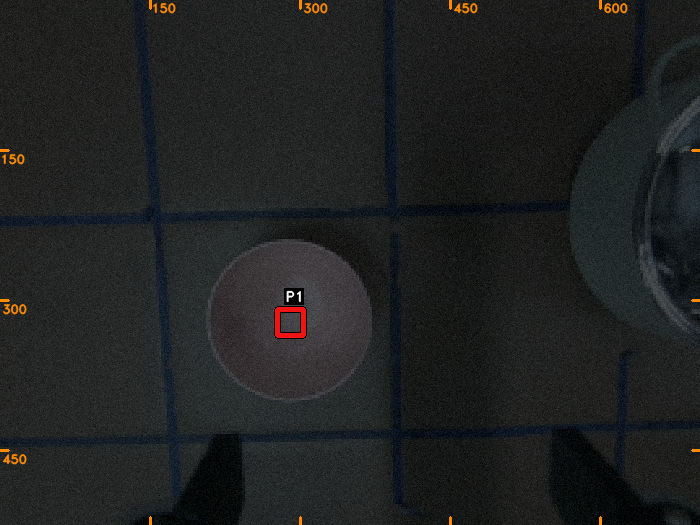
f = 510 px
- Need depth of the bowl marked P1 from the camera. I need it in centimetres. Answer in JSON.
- {"answer_cm": 52.1}
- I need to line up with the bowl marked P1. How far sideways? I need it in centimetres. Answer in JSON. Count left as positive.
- {"left_cm": 7.9}
